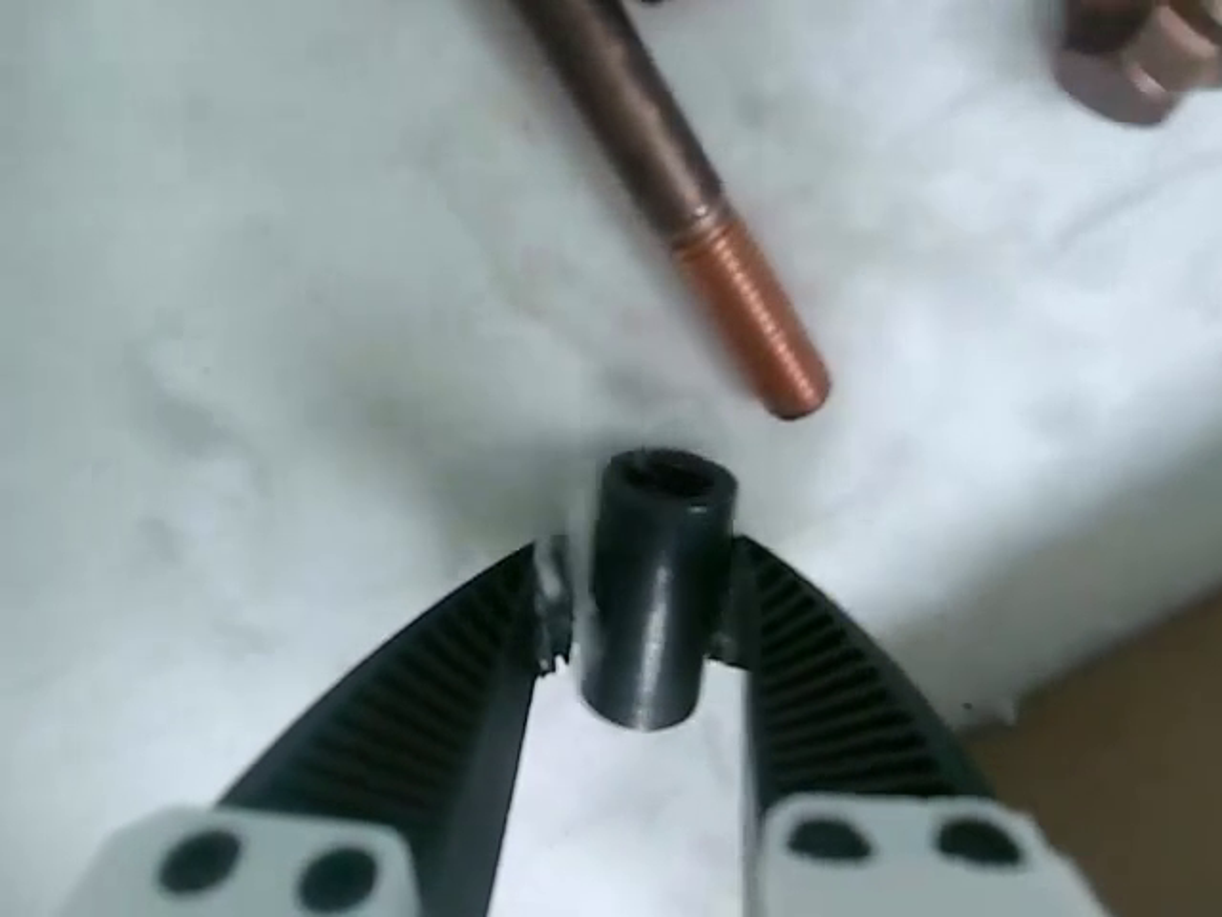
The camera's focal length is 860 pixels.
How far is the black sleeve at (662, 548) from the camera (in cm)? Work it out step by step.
Actual size ~ 4.1 cm
Edges: (630, 729), (680, 450)
Apparent size = sqrt((680 - 630)**2 + (729 - 450)**2) = 283 px
Depth = focal length * actual size / apparent size = 860 * 4.1 / 283 = 12.5 cm
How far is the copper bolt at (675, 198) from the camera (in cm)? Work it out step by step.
Actual size ~ 1.1 cm
Edges: (645, 217), (717, 174)
Apparent size = sqrt((717 - 645)**2 + (217 - 174)**2) = 84 px
Depth = focal length * actual size / apparent size = 860 * 1.1 / 84 = 11.3 cm
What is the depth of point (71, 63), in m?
0.10
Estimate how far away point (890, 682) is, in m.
0.10
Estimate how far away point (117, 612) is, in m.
0.14
